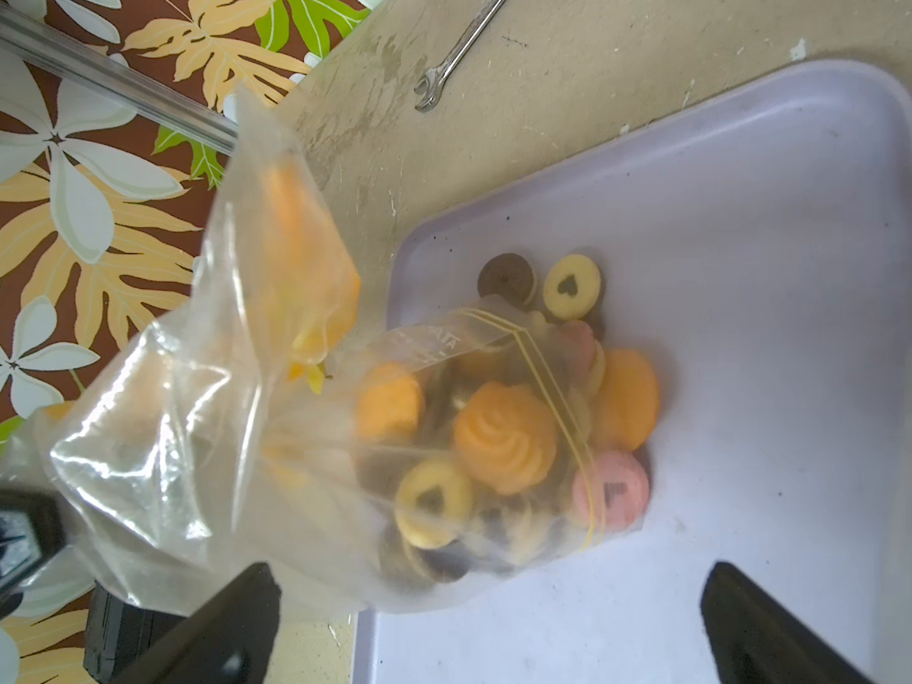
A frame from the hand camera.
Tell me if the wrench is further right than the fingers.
Nope

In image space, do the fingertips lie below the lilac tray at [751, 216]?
Yep

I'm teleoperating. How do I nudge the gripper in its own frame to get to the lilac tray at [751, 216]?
Right by 10.1 cm / up by 5.2 cm / forward by 11.0 cm

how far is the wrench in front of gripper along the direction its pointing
About 32.0 cm

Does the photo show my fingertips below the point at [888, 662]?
Nope

